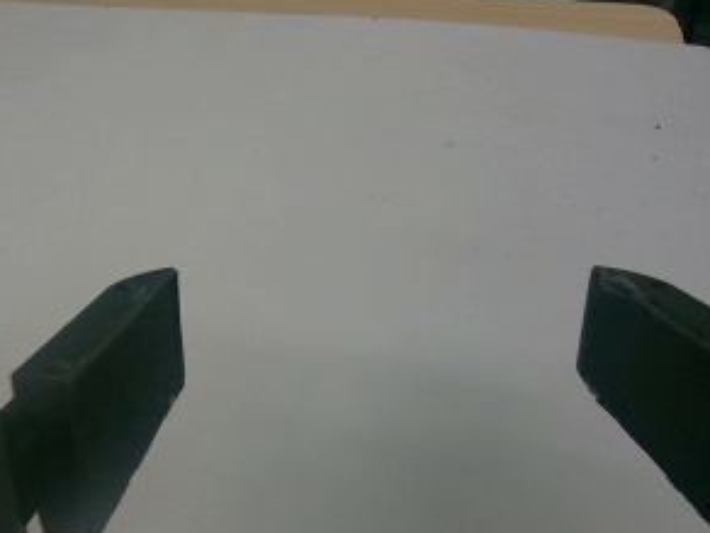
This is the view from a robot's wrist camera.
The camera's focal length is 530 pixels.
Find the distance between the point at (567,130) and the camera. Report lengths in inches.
10.3 inches
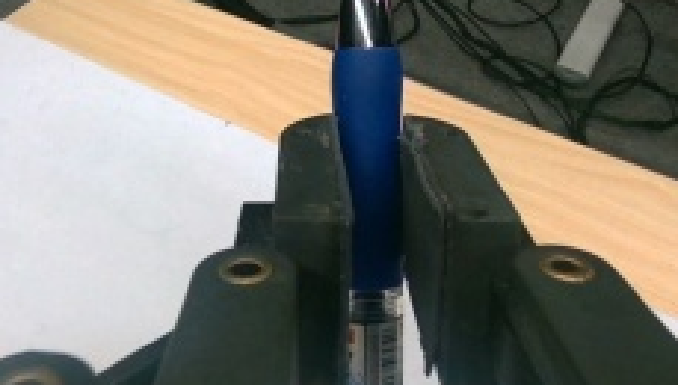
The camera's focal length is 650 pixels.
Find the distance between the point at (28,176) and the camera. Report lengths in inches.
12.4 inches
